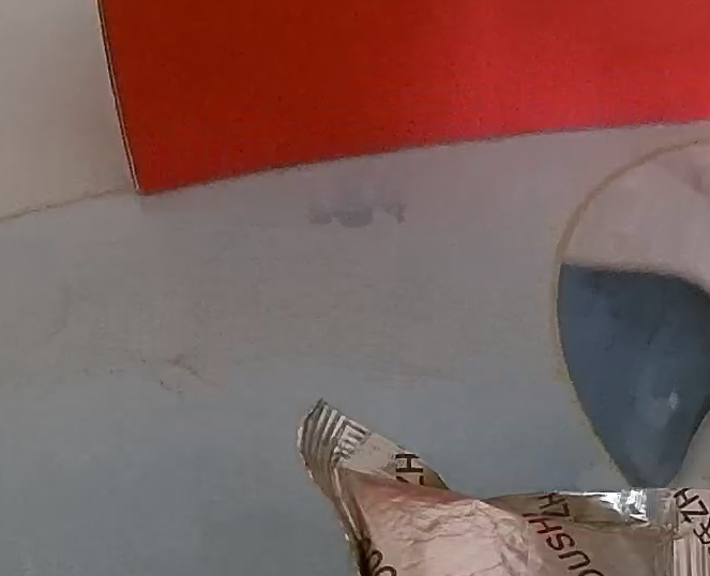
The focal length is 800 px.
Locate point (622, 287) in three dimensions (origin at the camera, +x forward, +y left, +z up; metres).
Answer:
(0.267, -0.092, 0.001)

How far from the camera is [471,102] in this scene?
1.009 ft

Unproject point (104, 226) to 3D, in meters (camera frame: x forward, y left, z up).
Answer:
(0.297, 0.096, 0.025)

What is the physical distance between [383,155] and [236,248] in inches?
2.90

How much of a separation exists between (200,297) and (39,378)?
6.1 centimetres

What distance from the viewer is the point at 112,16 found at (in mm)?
247

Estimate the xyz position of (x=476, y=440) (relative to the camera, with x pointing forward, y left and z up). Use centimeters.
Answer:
(22.7, -3.5, -4.4)

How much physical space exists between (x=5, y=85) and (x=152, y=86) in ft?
0.510

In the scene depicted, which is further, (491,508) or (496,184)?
(496,184)

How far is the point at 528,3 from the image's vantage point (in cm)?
27.6

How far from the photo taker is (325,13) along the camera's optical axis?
0.264 m

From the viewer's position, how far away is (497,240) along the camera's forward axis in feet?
0.931

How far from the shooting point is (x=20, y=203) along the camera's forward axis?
0.309 m

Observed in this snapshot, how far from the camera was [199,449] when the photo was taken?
22.8 centimetres

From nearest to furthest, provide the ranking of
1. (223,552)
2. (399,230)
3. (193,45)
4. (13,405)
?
(223,552) < (13,405) < (193,45) < (399,230)

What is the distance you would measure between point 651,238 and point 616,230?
0.014m

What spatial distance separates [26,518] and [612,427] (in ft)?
0.579

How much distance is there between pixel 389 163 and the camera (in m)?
0.315

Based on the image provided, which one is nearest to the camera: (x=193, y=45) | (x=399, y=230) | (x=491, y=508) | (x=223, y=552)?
(x=491, y=508)

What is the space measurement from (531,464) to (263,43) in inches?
6.50

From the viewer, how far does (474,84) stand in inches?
11.85

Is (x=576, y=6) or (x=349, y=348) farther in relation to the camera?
(x=576, y=6)

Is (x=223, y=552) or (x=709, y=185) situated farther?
(x=709, y=185)
